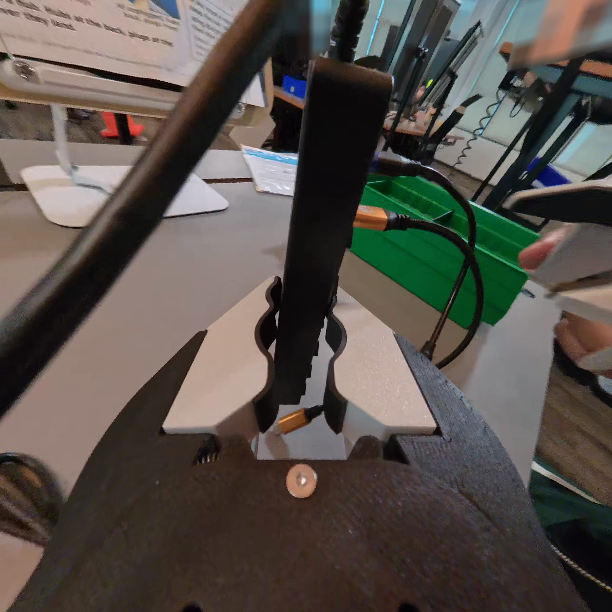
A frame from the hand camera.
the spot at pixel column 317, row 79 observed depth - 61 mm.
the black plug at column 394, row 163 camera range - 90 mm.
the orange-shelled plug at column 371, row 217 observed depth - 101 mm.
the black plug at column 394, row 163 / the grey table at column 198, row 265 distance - 264 mm.
